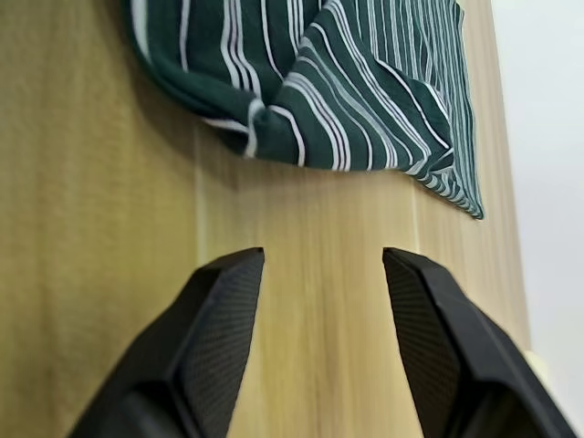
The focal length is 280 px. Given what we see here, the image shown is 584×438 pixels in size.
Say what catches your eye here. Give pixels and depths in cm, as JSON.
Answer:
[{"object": "table", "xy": [101, 182], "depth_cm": 7.8}, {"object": "T-shirt", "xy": [366, 81], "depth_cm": 17.6}]

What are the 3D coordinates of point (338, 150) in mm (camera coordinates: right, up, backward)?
(19, 40, -133)

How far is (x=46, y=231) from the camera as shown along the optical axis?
6.9 centimetres

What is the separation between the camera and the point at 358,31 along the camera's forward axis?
16.8 cm

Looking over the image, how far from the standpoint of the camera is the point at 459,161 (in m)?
0.333

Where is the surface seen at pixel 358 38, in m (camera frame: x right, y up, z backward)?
(0.036, 0.118, -0.168)

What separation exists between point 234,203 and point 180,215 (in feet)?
0.075

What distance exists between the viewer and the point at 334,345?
15.5cm

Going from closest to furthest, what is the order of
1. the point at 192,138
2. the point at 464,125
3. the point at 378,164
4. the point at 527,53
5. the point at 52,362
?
the point at 52,362
the point at 192,138
the point at 378,164
the point at 464,125
the point at 527,53

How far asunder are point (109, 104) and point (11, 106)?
0.072ft

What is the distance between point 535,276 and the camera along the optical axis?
597 millimetres

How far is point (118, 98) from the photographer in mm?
82

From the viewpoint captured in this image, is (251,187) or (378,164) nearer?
(251,187)

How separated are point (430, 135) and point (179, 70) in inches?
8.31

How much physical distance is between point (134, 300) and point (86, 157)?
1.67 inches

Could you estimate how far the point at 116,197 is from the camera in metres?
0.081

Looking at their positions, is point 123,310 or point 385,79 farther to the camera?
point 385,79

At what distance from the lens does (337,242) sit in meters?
0.162
